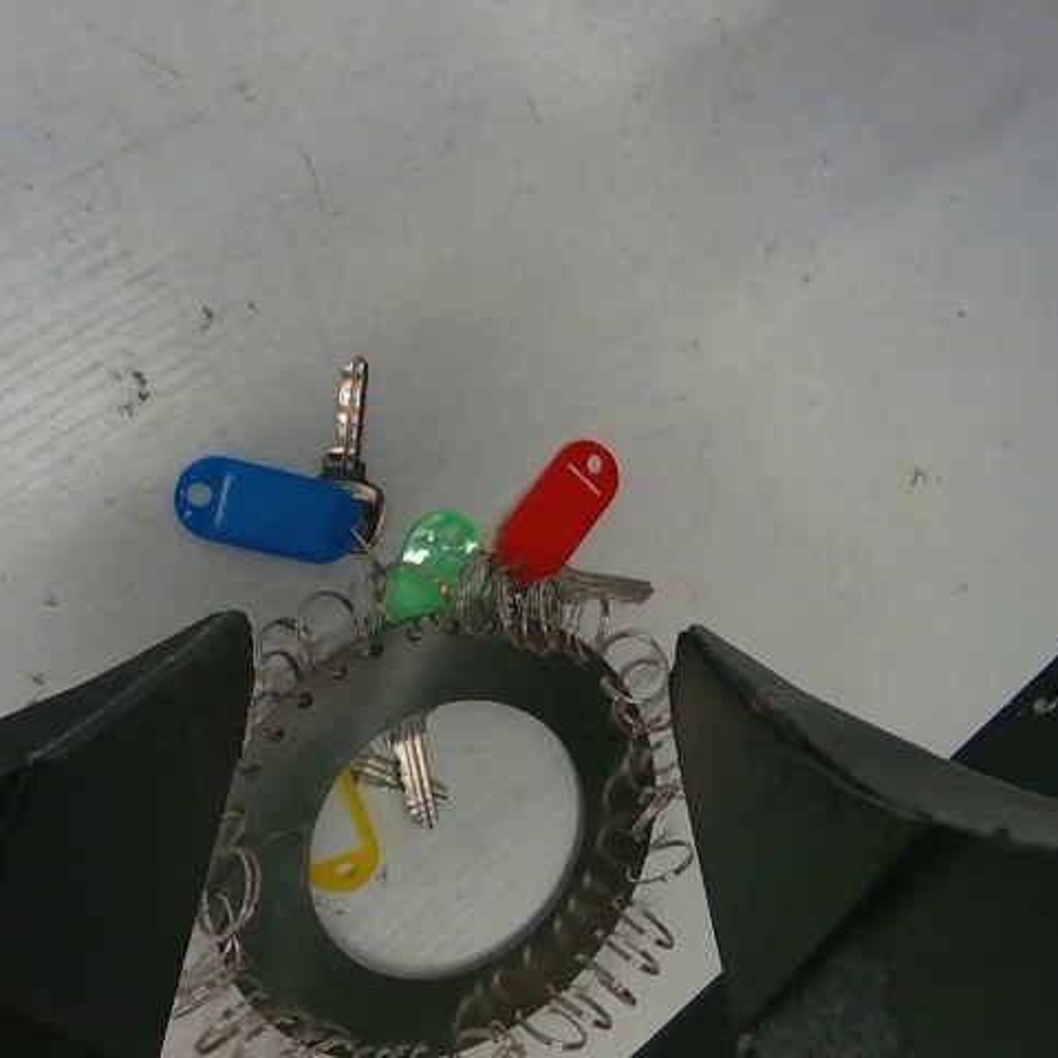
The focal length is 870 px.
Which side of the blue key located at (230, 501), left or right as the camera sees it, would you poke so that it slides farther from the small silver key located at (576, 583)? Answer: right
Coming at the small silver key located at (576, 583) from the side opposite the blue key located at (230, 501): is that the left or right in the camera image? Answer: right
